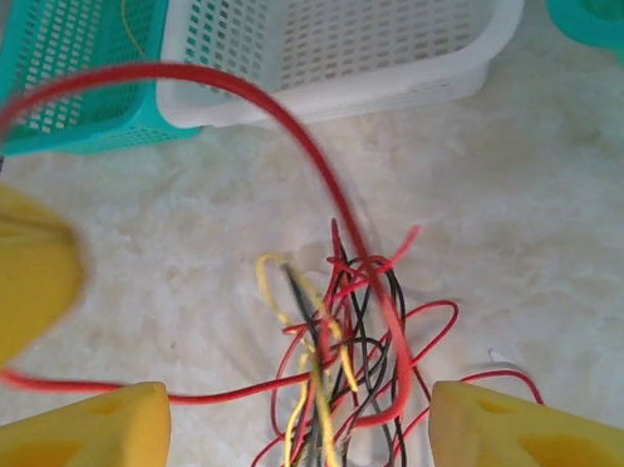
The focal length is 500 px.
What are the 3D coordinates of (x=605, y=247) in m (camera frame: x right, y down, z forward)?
(0.178, 0.009, 0.303)

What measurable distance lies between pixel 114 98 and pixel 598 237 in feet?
1.699

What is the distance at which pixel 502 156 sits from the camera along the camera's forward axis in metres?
0.346

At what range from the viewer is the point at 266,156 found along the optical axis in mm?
448

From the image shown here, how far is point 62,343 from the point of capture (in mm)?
530

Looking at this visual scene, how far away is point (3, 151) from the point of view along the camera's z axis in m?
0.479

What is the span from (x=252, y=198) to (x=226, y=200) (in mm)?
30

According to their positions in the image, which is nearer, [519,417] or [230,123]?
[519,417]

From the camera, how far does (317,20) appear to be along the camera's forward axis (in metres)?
0.444

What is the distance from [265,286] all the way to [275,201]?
7.5 centimetres

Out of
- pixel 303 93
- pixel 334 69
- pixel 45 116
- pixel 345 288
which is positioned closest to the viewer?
pixel 303 93

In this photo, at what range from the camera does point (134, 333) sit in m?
0.480

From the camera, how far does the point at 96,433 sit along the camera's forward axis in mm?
70

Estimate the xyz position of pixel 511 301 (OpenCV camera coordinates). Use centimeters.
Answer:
(12.9, 4.4, 32.3)

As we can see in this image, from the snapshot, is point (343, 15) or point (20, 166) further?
point (20, 166)

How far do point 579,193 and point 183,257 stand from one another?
33.4 cm

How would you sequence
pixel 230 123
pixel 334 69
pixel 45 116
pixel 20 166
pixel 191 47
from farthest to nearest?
pixel 20 166
pixel 45 116
pixel 334 69
pixel 191 47
pixel 230 123

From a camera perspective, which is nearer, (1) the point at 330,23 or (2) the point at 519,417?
(2) the point at 519,417

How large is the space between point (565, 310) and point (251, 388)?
0.237 meters

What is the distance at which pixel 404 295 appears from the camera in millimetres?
357

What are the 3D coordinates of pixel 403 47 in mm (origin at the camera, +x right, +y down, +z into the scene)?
(74, -150, 394)

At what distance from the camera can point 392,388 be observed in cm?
34.6

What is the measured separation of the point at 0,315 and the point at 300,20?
16.77 inches
